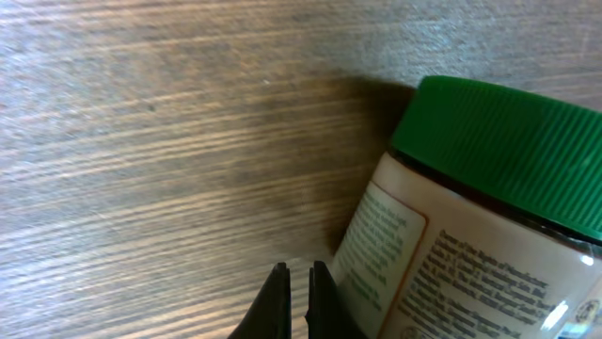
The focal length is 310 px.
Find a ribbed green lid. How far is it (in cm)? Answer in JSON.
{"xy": [509, 139], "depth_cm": 6.4}
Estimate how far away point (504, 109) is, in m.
0.065
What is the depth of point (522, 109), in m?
0.063
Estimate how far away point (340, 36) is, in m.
0.098
